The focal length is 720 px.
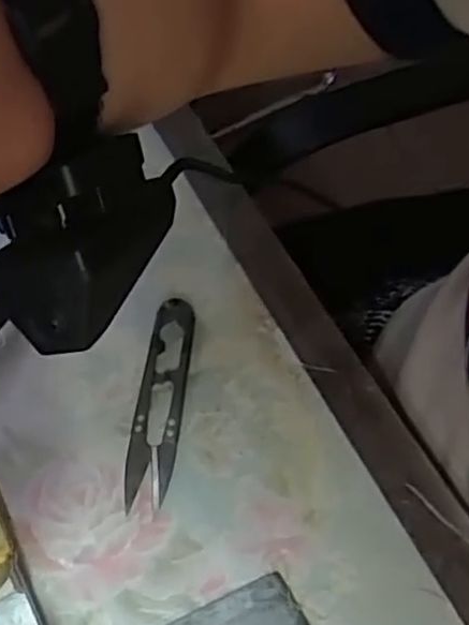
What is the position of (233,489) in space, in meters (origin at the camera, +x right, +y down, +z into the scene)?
(0.000, 0.080, 0.317)

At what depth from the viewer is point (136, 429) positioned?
323 millimetres

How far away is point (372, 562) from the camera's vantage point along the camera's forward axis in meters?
0.30

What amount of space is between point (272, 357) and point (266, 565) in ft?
0.32

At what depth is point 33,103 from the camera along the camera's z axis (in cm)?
17.4

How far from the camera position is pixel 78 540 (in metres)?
0.30

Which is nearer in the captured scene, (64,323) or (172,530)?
(64,323)

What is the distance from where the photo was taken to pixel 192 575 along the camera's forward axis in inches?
11.79

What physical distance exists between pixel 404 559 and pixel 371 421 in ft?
0.21

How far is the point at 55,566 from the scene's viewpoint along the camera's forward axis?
29.7cm

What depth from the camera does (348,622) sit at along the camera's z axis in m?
0.29

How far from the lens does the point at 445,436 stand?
0.37 m

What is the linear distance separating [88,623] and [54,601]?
0.02m

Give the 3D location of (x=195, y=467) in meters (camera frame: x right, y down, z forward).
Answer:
(-0.018, 0.071, 0.319)

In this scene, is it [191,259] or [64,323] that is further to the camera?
[191,259]

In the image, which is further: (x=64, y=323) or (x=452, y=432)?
(x=452, y=432)

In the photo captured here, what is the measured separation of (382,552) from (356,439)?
0.05 meters

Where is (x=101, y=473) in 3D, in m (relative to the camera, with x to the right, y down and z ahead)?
(-0.061, 0.073, 0.317)

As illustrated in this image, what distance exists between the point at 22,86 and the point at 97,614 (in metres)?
0.22

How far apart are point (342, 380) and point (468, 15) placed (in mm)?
159

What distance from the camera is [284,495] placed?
318 mm

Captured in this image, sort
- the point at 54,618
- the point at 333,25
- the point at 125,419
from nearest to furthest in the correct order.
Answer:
the point at 333,25
the point at 54,618
the point at 125,419

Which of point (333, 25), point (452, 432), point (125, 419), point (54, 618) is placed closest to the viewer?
point (333, 25)
